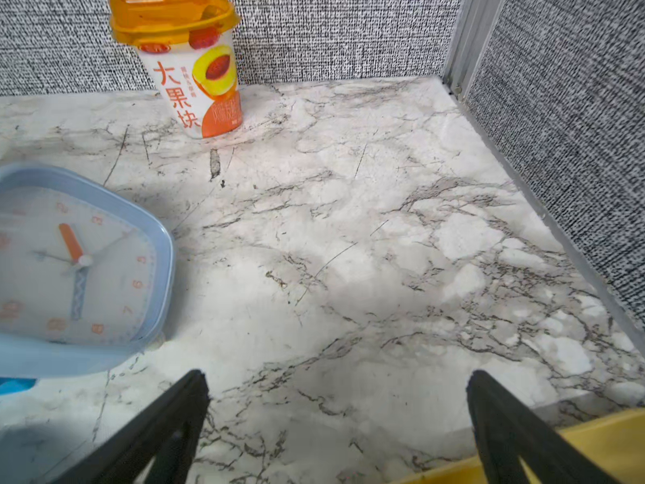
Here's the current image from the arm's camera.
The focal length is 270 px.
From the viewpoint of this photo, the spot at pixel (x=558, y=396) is 15.2 cm away.
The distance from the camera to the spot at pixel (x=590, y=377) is 15.6 cm.
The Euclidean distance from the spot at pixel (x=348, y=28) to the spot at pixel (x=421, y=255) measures 28.6 cm.
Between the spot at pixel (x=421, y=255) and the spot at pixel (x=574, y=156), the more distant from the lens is the spot at pixel (x=574, y=156).
